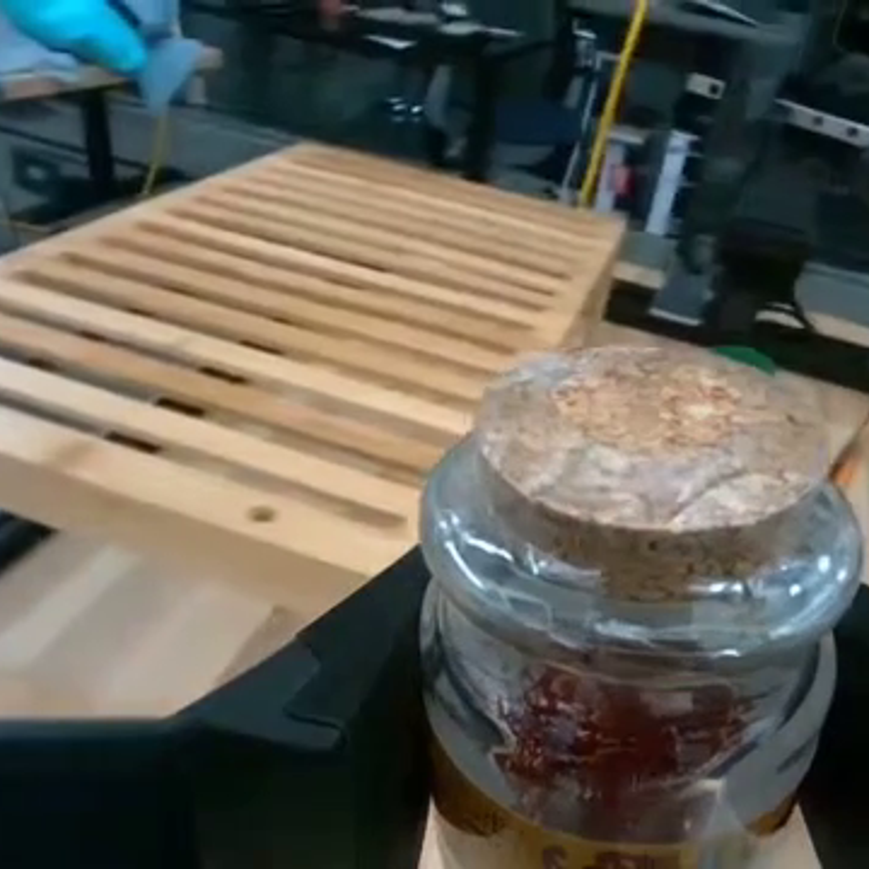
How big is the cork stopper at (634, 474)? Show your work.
Real size: about 3.0 cm
Edge pixels: (481, 474), (821, 474)
Size in pixels = 821 - 481 = 340 px
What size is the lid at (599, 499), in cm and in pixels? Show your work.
Real size: about 3.8 cm
Edge pixels: (426, 499), (838, 499)
Size in pixels = 838 - 426 = 412 px
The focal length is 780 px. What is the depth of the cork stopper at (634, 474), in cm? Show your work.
Distance = focal length * real size / size in pixels = 780 * 3.0 / 340 = 6.9 cm
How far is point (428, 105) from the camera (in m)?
2.878
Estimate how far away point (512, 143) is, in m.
2.445
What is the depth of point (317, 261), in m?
0.408
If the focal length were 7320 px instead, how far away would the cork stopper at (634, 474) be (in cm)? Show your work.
Distance = focal length * real size / size in pixels = 7320 * 3.0 / 340 = 64.6 cm
